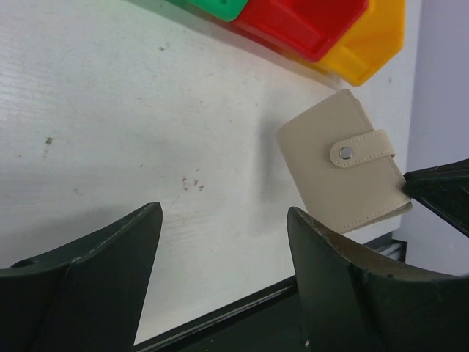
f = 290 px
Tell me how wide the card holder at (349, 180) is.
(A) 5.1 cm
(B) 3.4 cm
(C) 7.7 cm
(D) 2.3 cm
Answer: C
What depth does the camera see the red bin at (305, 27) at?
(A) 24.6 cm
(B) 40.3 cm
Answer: A
